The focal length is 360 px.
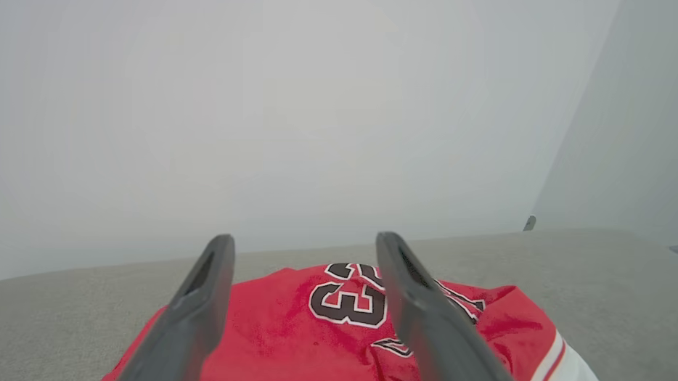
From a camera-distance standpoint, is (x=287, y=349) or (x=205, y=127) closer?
(x=287, y=349)

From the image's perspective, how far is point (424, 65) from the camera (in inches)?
22.17

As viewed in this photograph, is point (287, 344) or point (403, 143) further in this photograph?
point (403, 143)

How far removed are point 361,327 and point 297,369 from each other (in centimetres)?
6.8

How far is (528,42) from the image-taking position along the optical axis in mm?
615

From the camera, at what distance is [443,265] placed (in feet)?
1.539

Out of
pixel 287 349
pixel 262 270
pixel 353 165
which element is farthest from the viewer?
pixel 353 165

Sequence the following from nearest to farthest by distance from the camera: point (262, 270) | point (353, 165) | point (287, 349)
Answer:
point (287, 349)
point (262, 270)
point (353, 165)

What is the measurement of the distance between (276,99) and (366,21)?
0.165m

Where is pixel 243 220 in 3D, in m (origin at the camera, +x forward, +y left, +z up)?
(0.567, 0.154, -0.050)

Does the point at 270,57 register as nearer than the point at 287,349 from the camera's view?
No

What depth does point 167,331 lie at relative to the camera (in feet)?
0.215

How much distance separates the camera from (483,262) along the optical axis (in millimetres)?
484

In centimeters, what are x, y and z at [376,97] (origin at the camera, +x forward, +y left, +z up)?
(55.7, -5.7, 14.3)

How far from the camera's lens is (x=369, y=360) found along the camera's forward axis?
309 mm

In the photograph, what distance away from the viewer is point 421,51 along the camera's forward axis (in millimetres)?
551

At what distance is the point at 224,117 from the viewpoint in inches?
19.02

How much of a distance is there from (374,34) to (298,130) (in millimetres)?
173

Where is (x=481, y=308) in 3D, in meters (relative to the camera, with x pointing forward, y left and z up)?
(0.347, -0.134, -0.112)

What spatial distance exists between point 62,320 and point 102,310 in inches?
1.55

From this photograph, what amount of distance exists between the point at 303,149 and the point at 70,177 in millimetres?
324

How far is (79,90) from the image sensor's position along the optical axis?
402 mm

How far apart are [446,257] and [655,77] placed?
67.0 cm
